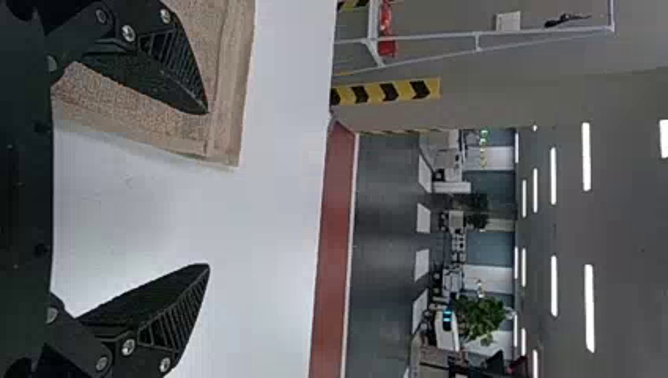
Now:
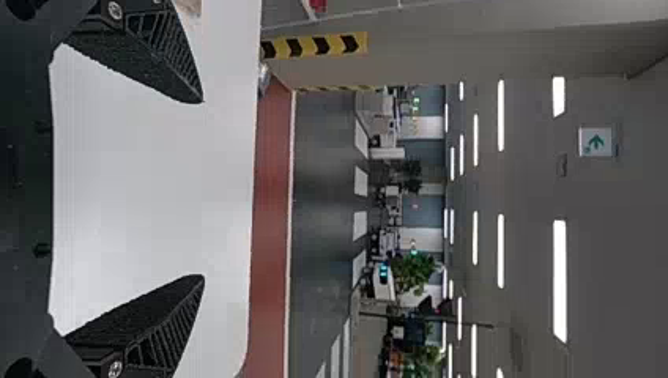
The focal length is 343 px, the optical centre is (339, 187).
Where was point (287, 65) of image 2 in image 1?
[352, 111]
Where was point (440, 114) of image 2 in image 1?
[510, 144]
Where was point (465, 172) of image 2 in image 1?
[540, 209]
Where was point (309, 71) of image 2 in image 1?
[376, 117]
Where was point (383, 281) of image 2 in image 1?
[446, 327]
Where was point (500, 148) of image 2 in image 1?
[585, 188]
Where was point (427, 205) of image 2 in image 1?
[495, 242]
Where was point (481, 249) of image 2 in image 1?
[561, 298]
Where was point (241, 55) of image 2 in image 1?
[304, 181]
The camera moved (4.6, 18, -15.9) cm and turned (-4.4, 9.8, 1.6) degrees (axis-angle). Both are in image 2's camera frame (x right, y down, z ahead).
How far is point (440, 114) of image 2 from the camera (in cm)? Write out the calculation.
In image 1: (510, 144)
Lens distortion: small
With the camera's turn undone = (510, 144) rotated by (4.4, -9.8, -1.6) degrees = (442, 117)
Parallax in y = 117 - 114 = 3 px, too small to triangulate
Estimated depth ≈ 1275.2 cm
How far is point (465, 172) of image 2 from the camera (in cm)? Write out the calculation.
In image 1: (540, 209)
Lens distortion: small
With the camera's turn undone = (540, 209) rotated by (4.4, -9.8, -1.6) degrees = (468, 177)
Parallax in y = 177 - 172 = 5 px, too small to triangulate
Estimated depth ≈ 985.5 cm
